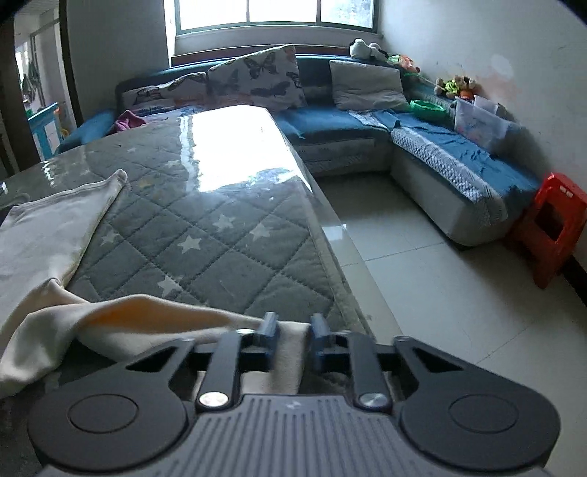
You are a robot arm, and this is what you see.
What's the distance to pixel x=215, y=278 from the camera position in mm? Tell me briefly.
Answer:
The camera is separated from pixel x=215, y=278 by 203mm.
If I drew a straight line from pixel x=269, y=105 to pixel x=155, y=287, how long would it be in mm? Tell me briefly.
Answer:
Between pixel x=269, y=105 and pixel x=155, y=287, the distance is 1710mm.
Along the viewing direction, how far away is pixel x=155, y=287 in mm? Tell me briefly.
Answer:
Pixel x=155, y=287 sits 195mm from the camera.
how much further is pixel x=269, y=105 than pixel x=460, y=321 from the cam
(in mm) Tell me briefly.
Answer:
Along the optical axis, pixel x=269, y=105 is offset behind pixel x=460, y=321 by 673mm.
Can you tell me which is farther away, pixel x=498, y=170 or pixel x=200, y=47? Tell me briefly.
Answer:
When pixel x=498, y=170 and pixel x=200, y=47 are compared by camera distance, the farther is pixel x=200, y=47.
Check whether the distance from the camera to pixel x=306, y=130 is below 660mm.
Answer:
No
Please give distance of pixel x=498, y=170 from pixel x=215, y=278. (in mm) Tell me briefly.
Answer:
Pixel x=498, y=170 and pixel x=215, y=278 sit about 1451mm from each other.
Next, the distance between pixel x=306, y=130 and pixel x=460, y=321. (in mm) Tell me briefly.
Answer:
Going straight from pixel x=306, y=130 to pixel x=460, y=321 covers 1165mm.
